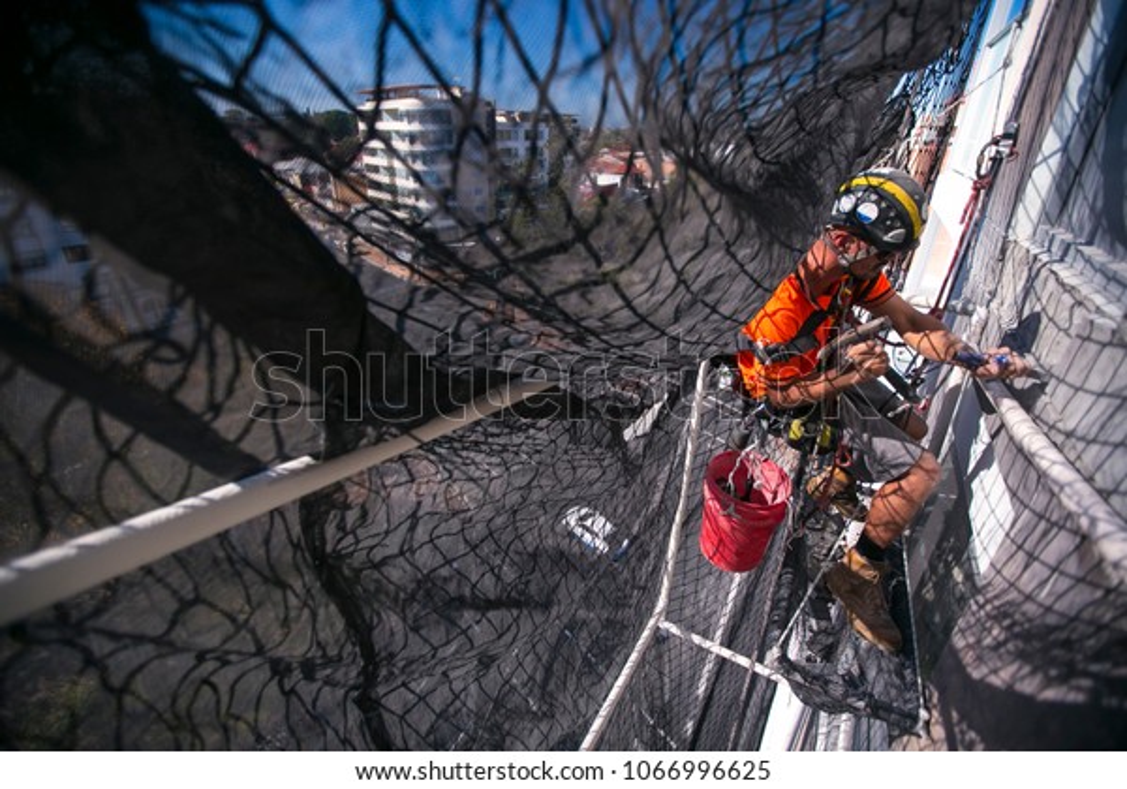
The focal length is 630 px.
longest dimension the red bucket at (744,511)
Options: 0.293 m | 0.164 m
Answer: 0.293 m
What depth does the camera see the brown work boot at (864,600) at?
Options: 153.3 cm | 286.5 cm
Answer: 153.3 cm
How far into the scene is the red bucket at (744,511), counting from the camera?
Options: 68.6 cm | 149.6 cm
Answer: 149.6 cm
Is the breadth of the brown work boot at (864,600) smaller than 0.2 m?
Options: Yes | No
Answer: Yes
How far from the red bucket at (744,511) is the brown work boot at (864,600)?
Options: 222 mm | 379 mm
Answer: 379 mm
